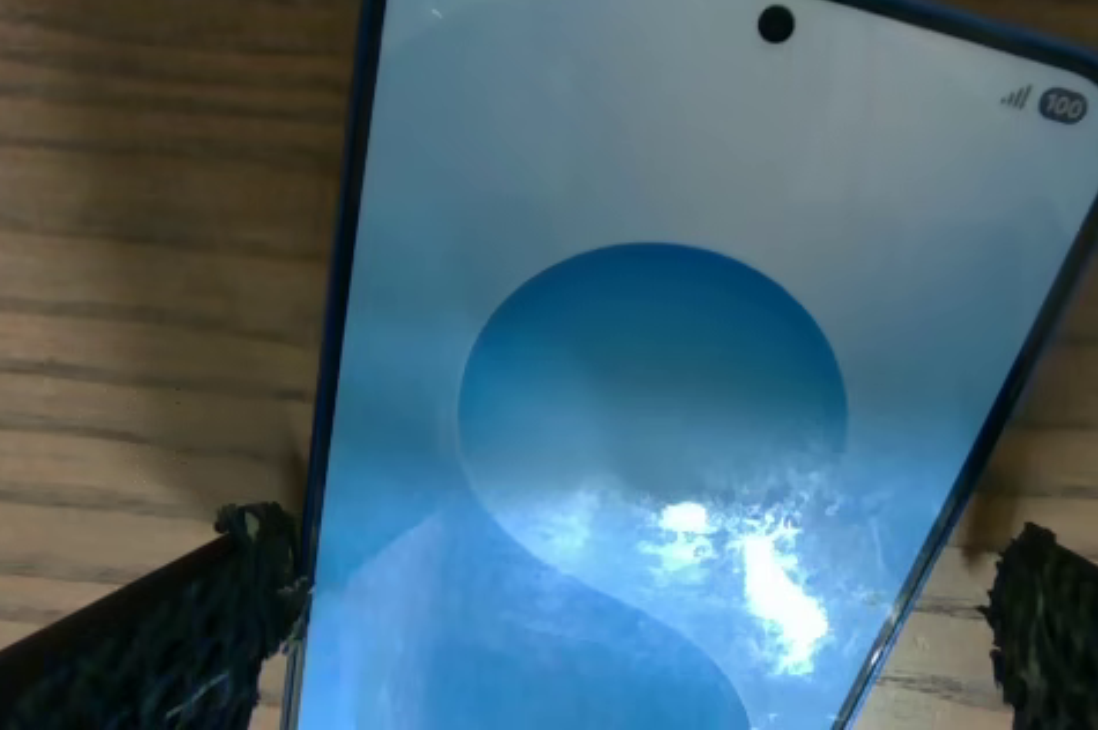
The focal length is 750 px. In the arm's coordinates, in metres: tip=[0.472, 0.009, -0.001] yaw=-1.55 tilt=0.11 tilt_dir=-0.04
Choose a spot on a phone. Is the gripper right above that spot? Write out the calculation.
Phone: pixel (736, 183)
Going straight down, the gripper lands at: (634, 572)
Error right in the picture ~ 0.011 m
Error up in the picture ~ 0.050 m
Picture right, in the arm's axes = (cos(yaw), sin(yaw)) = (cos(-1.55), sin(-1.55)) = (0.021, -1.000)
Picture up, in the arm's axes = (-sin(yaw), cos(yaw)) = (1.000, 0.021)
Move = error right * picture right + error up * picture up = 0.011 * (0.021, -1.000) + 0.050 * (1.000, 0.021) = (0.050, -0.010) m
Target = tip + move = (0.472, 0.009) + (0.050, -0.010) = (0.522, -0.001) m
Length of the move = sqrt(0.050**2 + (-0.010)**2) = 0.051 m
Lined up (within 0.02 m)? 0.051 >= 0.02, so no
